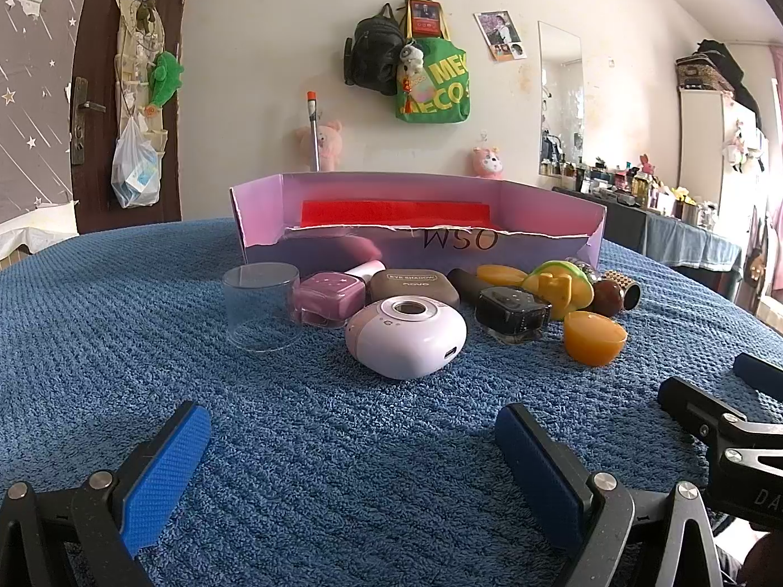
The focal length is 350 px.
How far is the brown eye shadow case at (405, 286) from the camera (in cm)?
19.9
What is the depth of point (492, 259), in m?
0.246
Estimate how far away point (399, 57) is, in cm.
107.1
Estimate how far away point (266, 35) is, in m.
1.132
